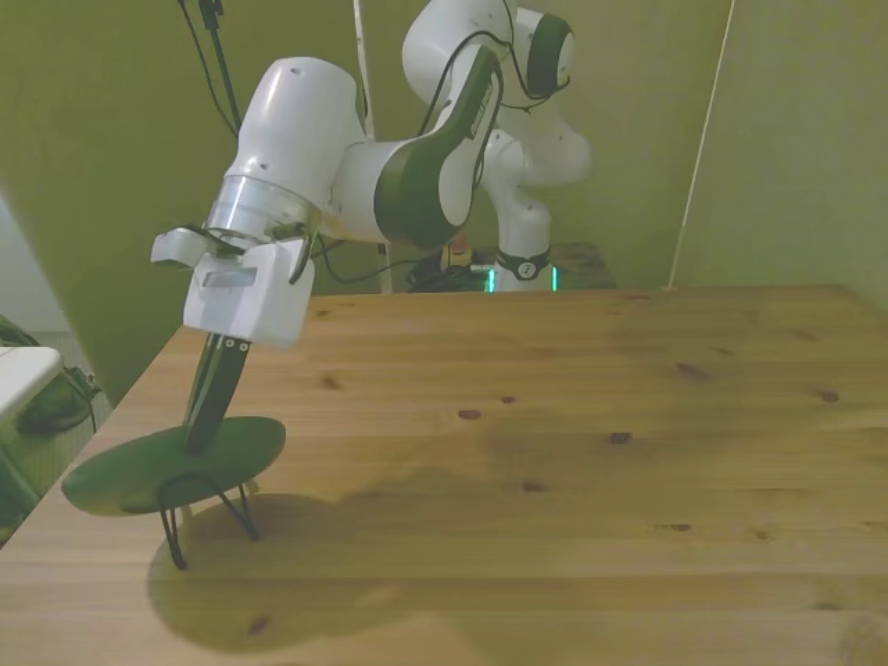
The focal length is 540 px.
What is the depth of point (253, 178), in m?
0.430
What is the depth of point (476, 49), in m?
0.559
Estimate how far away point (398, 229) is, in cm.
47.6
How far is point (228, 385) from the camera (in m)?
0.437
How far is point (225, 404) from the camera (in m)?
0.439
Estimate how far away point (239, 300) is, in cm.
40.1
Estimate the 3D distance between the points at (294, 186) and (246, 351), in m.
0.138
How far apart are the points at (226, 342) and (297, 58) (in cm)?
23.7
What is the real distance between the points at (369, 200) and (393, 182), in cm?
3.0
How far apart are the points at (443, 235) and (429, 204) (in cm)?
3.5
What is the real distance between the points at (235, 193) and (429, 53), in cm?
28.3
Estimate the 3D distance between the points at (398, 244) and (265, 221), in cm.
12.7
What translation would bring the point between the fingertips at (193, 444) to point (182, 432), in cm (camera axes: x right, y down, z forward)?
-0.7, -1.1, -0.3
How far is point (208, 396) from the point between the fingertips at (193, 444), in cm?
4.6
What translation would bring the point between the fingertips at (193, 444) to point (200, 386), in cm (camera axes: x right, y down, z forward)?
0.8, -4.8, -0.5
